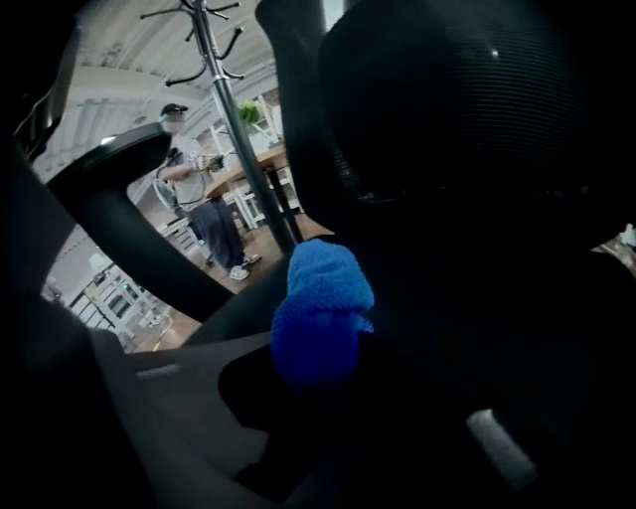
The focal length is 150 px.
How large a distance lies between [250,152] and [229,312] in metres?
0.380

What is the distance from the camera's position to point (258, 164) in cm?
34.9

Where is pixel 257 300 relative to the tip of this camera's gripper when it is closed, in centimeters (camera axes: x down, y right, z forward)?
(-0.4, -5.5, 3.3)

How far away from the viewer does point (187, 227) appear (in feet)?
5.196

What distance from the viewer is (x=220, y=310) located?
0.135m

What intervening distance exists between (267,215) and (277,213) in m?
0.029

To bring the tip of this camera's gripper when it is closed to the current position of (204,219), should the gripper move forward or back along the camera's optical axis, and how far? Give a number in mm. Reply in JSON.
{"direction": "forward", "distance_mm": 836}

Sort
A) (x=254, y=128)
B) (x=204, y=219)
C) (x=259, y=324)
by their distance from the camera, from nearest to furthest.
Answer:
(x=259, y=324)
(x=254, y=128)
(x=204, y=219)

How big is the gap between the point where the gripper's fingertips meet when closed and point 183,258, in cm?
15.2

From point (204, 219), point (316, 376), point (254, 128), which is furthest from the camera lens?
point (204, 219)

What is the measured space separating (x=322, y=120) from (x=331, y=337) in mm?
183

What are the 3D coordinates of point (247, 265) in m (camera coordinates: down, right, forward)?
(0.141, -0.735, 1.436)

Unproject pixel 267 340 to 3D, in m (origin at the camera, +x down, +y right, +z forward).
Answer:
(0.046, -0.027, 0.069)

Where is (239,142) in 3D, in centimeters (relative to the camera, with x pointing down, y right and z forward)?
(-27.5, -20.2, 30.2)

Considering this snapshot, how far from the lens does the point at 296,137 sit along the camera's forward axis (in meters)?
0.146

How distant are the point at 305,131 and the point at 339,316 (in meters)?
0.179

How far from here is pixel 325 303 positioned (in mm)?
65

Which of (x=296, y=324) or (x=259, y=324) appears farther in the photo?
(x=259, y=324)

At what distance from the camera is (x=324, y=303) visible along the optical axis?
2.56 inches

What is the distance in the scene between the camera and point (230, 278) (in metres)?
1.356

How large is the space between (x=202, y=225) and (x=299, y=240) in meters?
0.780

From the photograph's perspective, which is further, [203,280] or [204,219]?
[204,219]

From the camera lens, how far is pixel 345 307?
0.219 feet

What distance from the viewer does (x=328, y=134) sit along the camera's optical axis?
0.135 meters

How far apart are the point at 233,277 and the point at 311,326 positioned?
1.498 meters
